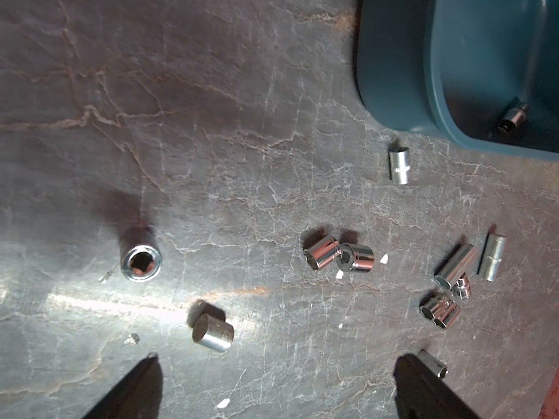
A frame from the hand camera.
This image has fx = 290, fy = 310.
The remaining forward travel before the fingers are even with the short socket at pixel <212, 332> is 5.4 centimetres.
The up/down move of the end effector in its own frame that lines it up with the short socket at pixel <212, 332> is 4.5 centimetres down.
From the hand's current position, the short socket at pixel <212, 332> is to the left.
